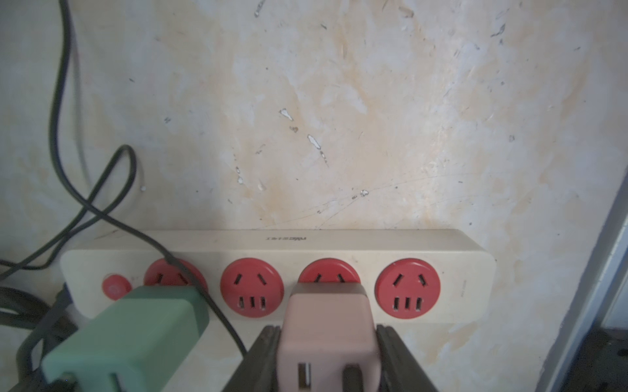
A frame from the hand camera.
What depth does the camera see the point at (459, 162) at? Somewhere near 13.2 cm.
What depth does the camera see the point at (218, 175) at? Somewhere near 13.6 cm.
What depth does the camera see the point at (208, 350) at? Somewhere near 17.3 cm.
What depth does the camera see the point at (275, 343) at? Somewhere near 8.3 cm.
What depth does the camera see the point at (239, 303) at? Somewhere near 12.1 cm.
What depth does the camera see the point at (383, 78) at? Somewhere near 12.0 cm.
